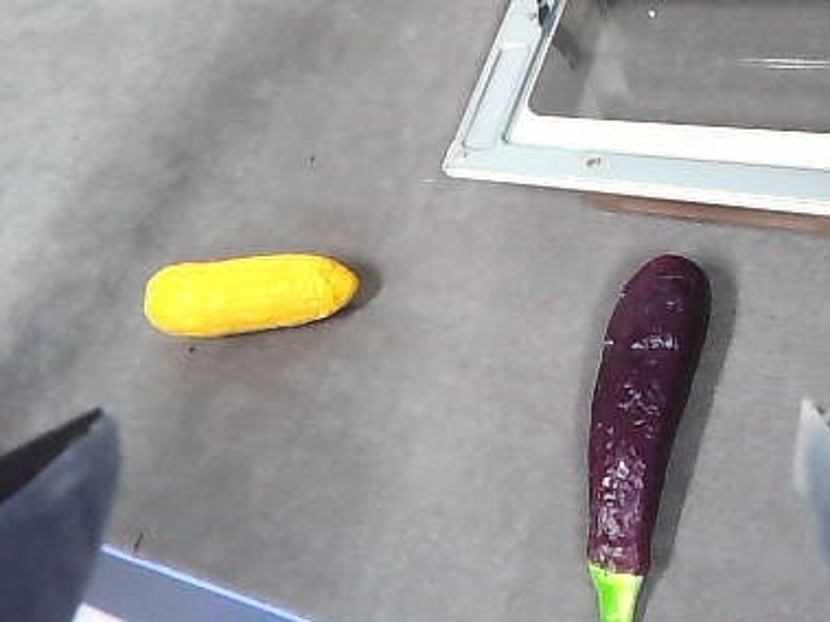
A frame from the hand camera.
Are my fingertips within 65 cm of the untouched eggplant? yes
